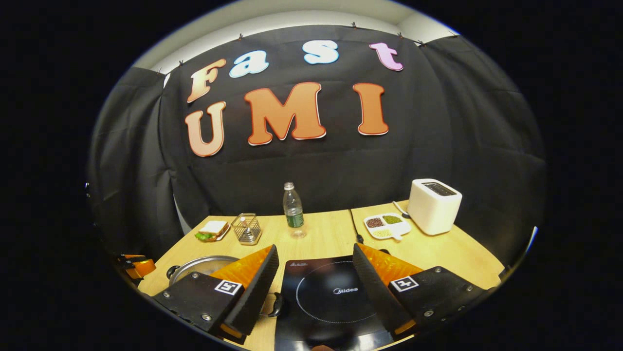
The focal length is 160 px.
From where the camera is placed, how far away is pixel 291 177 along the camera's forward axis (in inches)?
28.95

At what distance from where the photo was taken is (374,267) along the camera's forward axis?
9.5cm

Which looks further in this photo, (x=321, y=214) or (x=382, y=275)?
(x=321, y=214)

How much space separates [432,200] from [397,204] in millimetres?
271

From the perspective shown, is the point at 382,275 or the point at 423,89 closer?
the point at 382,275

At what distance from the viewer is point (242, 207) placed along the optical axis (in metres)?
0.773

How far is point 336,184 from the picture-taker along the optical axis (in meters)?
0.745

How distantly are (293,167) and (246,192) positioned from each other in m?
0.290

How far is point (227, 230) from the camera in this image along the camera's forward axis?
0.576 meters

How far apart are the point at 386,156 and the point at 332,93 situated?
17.14 inches

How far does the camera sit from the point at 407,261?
311mm

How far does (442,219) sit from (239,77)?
1086mm

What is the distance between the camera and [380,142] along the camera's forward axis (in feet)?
2.249

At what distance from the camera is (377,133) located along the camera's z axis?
0.674m

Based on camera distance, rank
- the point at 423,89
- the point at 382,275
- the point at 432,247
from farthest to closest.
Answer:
the point at 423,89 > the point at 432,247 > the point at 382,275

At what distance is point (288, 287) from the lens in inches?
10.89

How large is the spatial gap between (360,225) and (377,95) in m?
0.684

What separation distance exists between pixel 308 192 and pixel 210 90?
32.77 inches

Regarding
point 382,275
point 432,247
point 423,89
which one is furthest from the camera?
point 423,89

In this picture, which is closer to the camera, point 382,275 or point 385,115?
point 382,275

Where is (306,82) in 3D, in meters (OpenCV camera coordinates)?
(-0.029, -0.517, 0.602)

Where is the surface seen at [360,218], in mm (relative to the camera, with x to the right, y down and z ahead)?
(198, 182, 597)

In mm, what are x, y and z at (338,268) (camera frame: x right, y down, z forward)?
(67, 253, 328)
